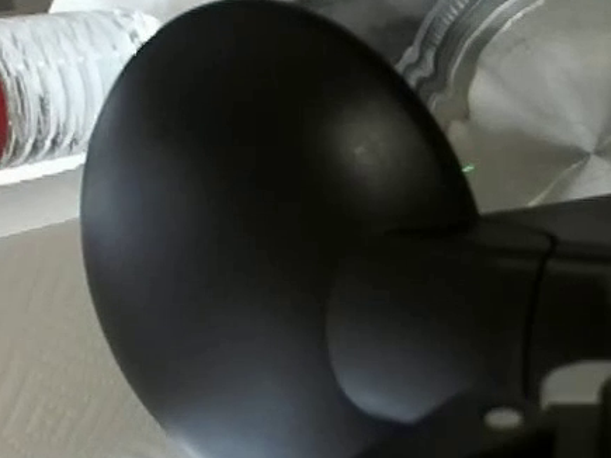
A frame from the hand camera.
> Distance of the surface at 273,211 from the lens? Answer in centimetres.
20.3 centimetres.
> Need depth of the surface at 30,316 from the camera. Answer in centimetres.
39.8 centimetres.
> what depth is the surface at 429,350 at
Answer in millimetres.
181 millimetres.
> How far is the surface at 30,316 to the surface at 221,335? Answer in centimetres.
20.1 centimetres.
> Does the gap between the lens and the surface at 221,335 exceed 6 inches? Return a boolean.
True
